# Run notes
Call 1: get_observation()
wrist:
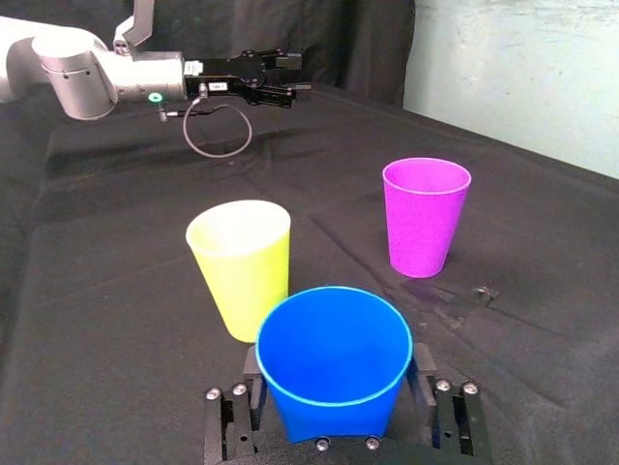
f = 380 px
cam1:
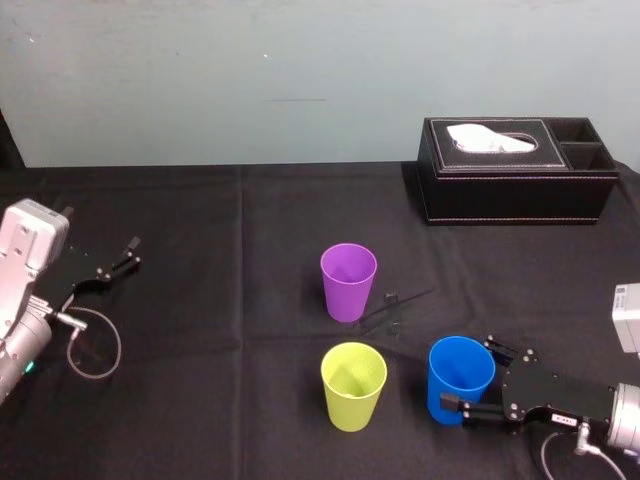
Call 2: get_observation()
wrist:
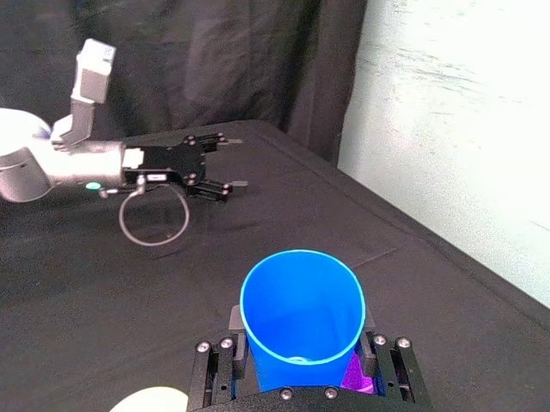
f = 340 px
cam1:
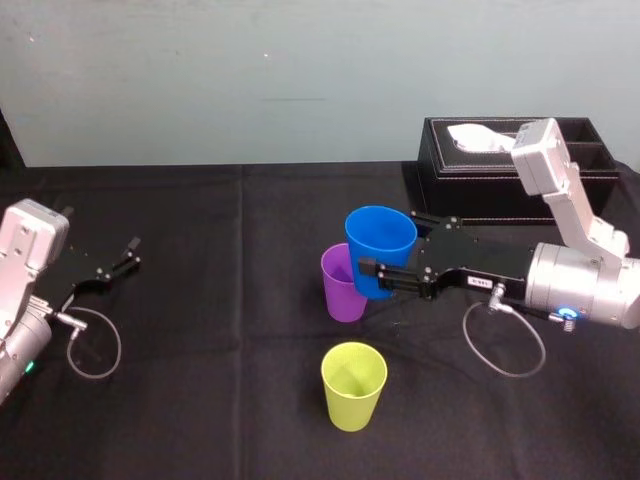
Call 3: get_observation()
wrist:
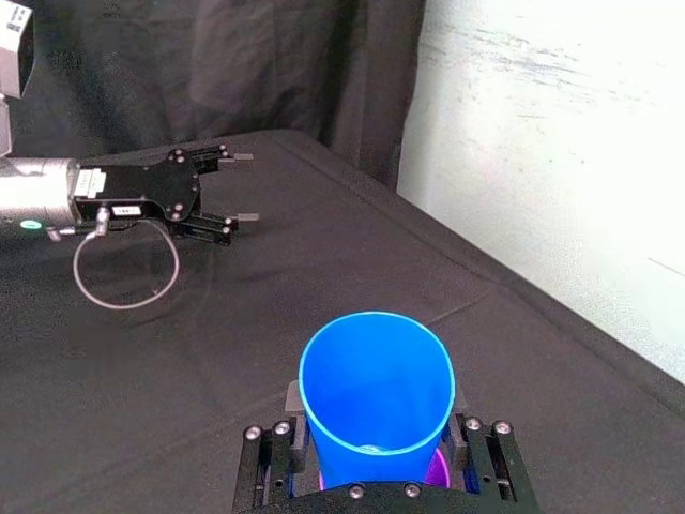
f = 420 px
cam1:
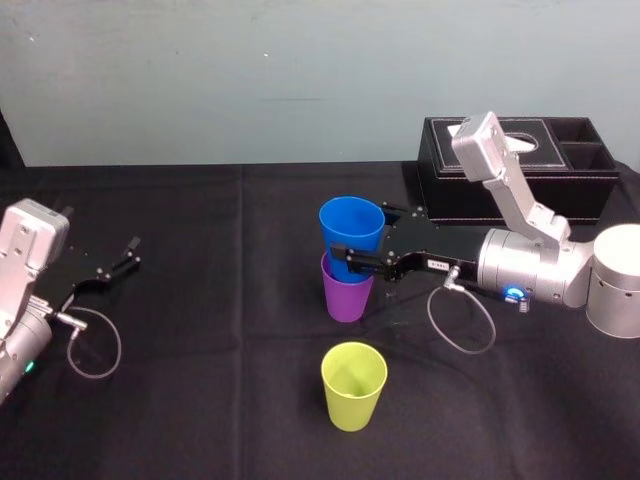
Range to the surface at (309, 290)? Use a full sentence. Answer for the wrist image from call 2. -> The estimated depth of the surface at (309, 290) from the camera is 7.2 inches.
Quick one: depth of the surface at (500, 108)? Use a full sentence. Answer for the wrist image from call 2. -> The distance from the camera to the surface at (500, 108) is 24.8 inches.
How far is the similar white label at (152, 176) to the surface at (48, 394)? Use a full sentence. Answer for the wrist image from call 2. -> The 3D distance between the similar white label at (152, 176) and the surface at (48, 394) comes to 9.4 inches.
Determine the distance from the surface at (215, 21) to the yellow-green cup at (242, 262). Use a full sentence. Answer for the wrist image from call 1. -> The straight-line distance between the surface at (215, 21) and the yellow-green cup at (242, 262) is 30.4 inches.
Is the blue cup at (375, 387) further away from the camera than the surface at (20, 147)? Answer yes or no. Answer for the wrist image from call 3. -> No
